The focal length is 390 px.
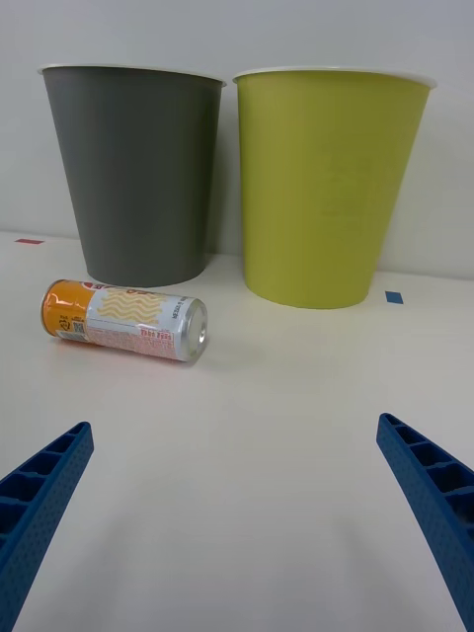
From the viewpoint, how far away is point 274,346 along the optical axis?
36.0cm

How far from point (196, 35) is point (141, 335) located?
0.410 m

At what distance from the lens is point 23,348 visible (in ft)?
1.103

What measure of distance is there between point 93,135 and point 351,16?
1.076 ft

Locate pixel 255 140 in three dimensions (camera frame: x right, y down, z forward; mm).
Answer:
(20, -176, 386)

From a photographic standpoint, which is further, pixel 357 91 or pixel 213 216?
pixel 213 216

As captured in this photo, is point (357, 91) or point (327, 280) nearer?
point (357, 91)

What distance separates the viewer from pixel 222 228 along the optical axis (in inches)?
23.41

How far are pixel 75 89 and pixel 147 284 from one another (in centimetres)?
21.3

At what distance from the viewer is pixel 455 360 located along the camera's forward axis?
1.150ft

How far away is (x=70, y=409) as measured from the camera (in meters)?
0.267

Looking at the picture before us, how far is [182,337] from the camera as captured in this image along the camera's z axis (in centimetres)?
29.8

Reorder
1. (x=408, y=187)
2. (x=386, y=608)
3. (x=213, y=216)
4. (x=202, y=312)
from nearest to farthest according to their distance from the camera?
(x=386, y=608) < (x=202, y=312) < (x=408, y=187) < (x=213, y=216)

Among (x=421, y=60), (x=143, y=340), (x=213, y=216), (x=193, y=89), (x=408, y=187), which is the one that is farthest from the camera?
(x=213, y=216)

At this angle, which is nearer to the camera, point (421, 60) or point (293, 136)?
point (293, 136)

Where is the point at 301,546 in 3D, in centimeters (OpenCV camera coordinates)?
(3.2, 11.1, 18.6)

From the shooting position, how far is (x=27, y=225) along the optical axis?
26.21 inches

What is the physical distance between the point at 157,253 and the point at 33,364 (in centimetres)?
19.8

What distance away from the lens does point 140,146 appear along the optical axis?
39.3cm

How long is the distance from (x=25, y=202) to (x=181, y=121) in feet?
1.273

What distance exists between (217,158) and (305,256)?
230 millimetres

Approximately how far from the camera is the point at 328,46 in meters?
0.462

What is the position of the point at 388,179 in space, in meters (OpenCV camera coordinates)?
(0.153, -0.138, 0.385)
